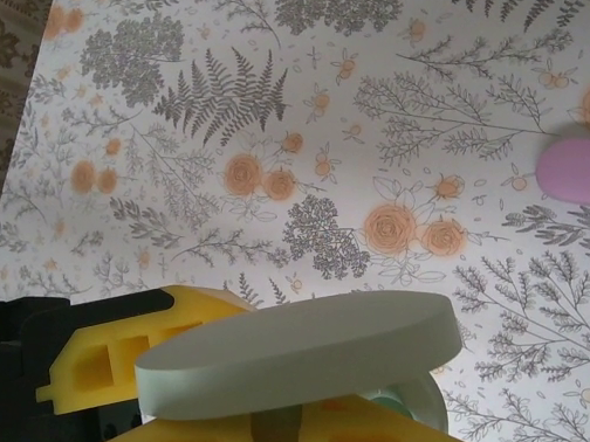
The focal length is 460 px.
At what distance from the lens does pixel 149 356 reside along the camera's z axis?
0.083 metres

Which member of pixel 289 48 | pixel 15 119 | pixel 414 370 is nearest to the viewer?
pixel 414 370

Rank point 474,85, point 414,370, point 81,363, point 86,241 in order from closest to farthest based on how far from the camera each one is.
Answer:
point 414,370
point 81,363
point 474,85
point 86,241

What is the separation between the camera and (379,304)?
0.269 feet

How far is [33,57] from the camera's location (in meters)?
0.647

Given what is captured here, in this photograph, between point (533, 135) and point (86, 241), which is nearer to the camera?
point (533, 135)

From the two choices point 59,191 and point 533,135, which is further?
point 59,191

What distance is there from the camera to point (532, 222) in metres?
0.332

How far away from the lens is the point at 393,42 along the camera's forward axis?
0.387 metres

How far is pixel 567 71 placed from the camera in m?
0.334

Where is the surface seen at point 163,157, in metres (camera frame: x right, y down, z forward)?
(-0.139, -0.067, 0.474)

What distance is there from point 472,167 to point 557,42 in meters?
0.104

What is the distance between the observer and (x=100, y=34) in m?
0.534

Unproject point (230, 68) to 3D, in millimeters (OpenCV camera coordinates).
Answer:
(-65, -151, 452)

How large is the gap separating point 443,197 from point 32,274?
1.577 feet

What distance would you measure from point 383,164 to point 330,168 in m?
0.045

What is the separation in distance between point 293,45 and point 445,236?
22.2 centimetres

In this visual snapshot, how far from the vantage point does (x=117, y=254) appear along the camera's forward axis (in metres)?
0.487

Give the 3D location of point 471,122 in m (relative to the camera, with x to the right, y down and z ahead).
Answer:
(0.133, -0.075, 0.356)

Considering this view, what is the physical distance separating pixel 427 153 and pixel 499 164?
52 mm

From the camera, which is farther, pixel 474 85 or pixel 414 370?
pixel 474 85

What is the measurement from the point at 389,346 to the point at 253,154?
0.375 meters

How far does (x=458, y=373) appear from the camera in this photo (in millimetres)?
339
